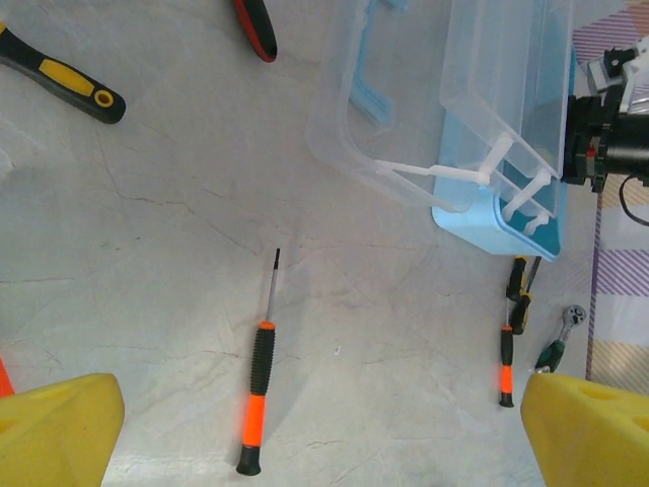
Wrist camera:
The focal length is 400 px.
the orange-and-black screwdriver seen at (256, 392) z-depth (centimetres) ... 25.6
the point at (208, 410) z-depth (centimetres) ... 24.4
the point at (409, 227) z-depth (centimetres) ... 37.3
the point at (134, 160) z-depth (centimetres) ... 22.0
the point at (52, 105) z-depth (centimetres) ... 19.5
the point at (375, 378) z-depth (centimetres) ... 34.0
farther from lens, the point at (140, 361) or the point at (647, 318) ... point at (647, 318)
